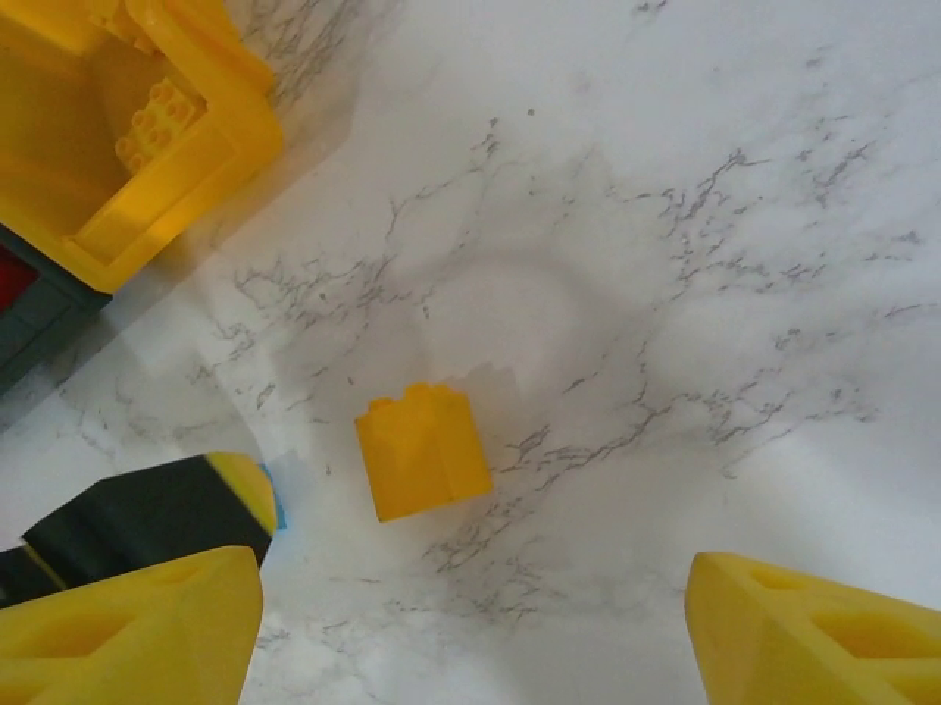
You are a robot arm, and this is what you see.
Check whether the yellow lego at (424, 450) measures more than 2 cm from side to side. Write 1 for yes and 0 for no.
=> 1
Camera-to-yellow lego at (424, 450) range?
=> That's 19.4 cm.
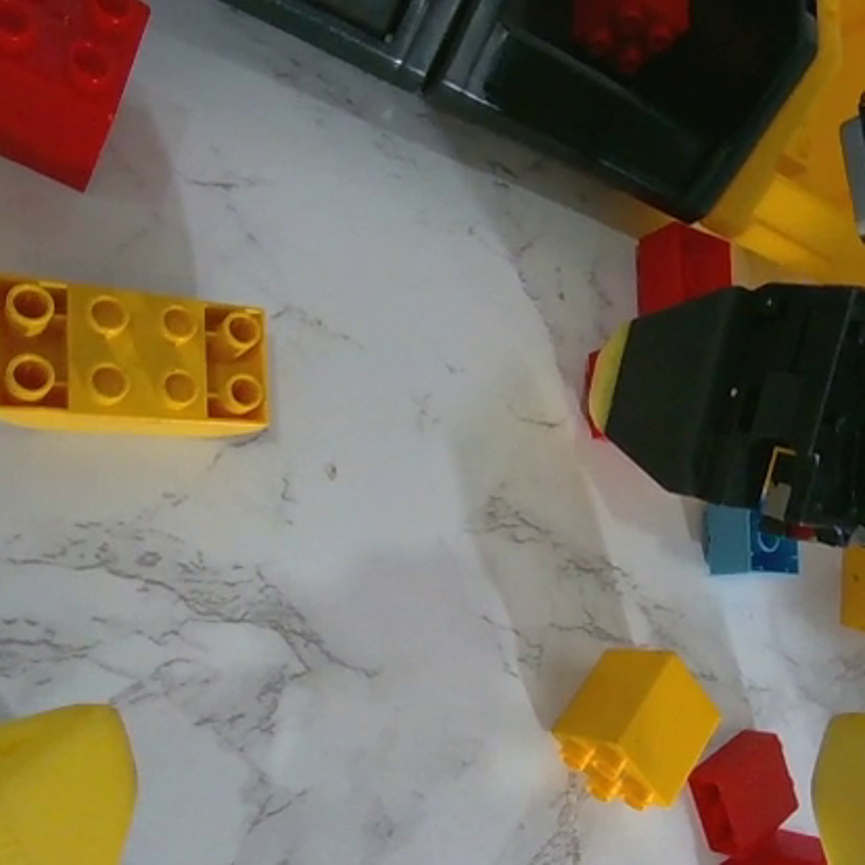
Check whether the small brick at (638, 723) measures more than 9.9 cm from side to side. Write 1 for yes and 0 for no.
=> 0
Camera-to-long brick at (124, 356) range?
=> That's 19.2 cm.
